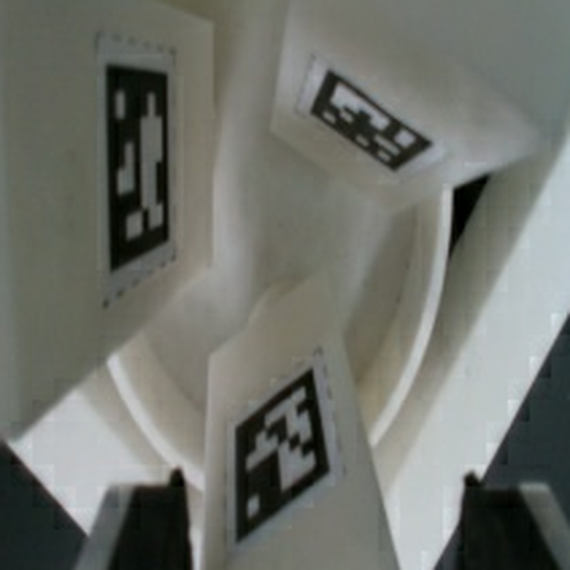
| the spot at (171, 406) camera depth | 0.13 m |
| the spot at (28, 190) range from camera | 0.06 m |
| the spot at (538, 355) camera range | 0.12 m |
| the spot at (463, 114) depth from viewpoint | 0.06 m |
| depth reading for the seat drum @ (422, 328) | 0.12 m |
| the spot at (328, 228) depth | 0.14 m |
